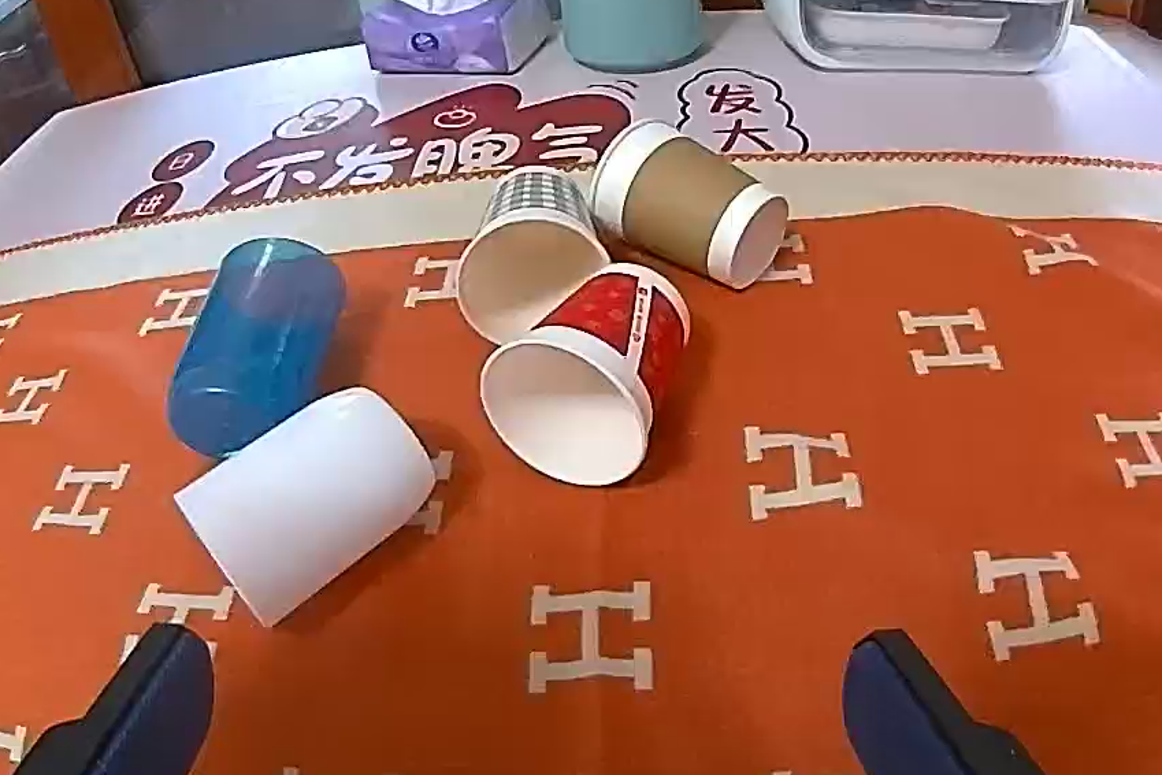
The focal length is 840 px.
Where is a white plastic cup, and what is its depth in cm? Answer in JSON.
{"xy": [336, 481], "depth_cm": 32.1}
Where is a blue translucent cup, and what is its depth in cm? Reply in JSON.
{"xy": [252, 358], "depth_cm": 37.4}
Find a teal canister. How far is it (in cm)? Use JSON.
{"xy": [631, 11], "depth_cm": 60.3}
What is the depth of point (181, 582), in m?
0.354
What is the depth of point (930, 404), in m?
0.360
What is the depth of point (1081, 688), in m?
0.255
